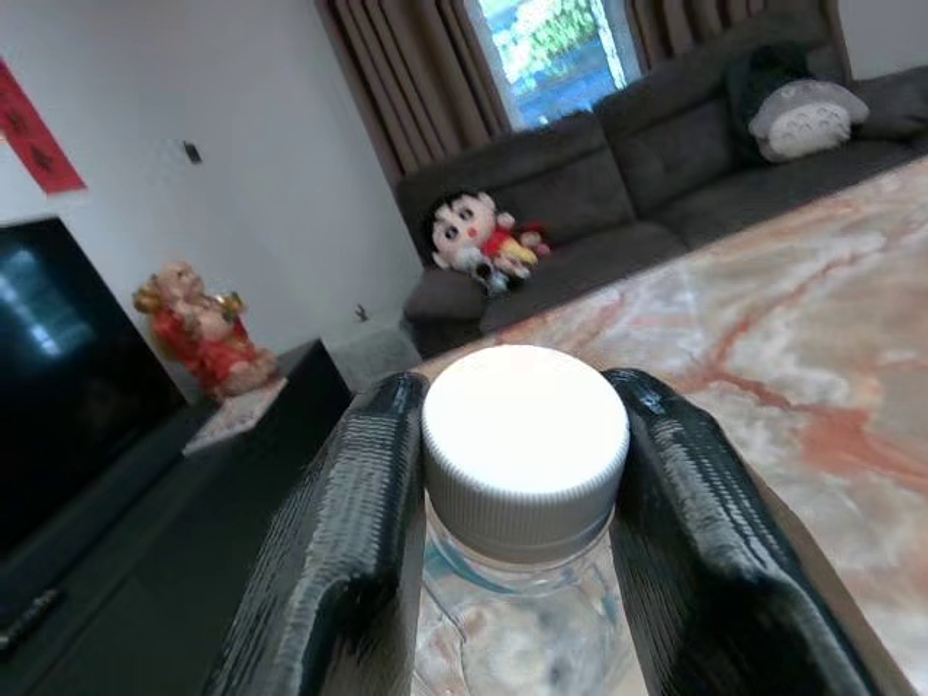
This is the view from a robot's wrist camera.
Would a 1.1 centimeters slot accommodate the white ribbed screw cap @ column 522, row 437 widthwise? No.
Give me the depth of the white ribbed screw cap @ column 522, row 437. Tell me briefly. 8.1 centimeters from the camera.
